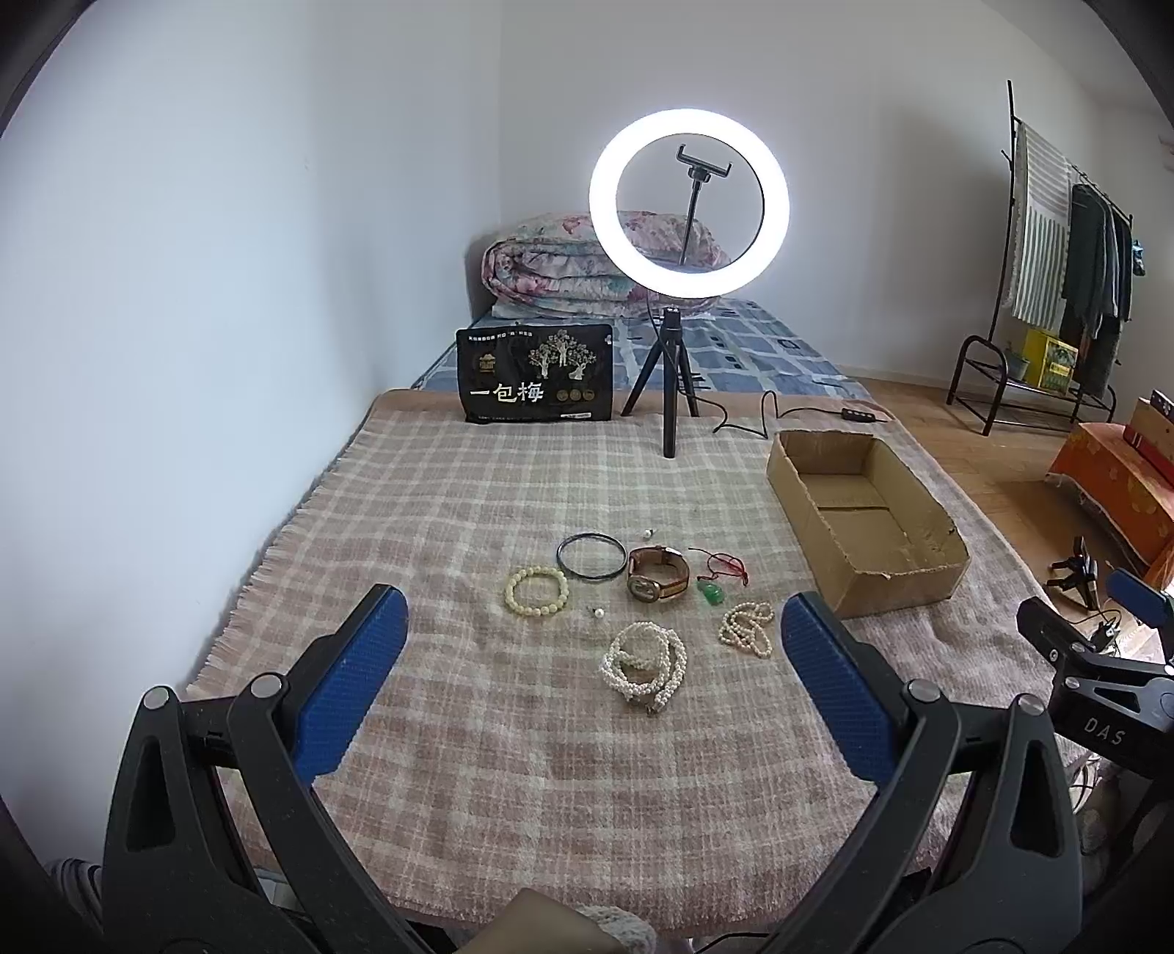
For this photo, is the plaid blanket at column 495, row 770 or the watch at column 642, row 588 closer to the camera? The plaid blanket.
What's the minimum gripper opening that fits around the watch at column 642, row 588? 2.3 inches.
